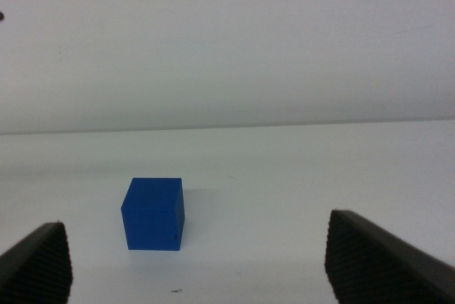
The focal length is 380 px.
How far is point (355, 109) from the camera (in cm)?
63.9
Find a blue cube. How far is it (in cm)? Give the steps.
Pixel: (153, 214)
Endpoints: (151, 249), (153, 178)
Apparent size = √((153 - 151)² + (249 - 178)²) = 71 px
Real size ≈ 6.7 cm
Depth = focal length · real size / apparent size = 380 · 6.7 / 71 = 35.9 cm
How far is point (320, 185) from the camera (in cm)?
44.6
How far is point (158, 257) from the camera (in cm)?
35.4
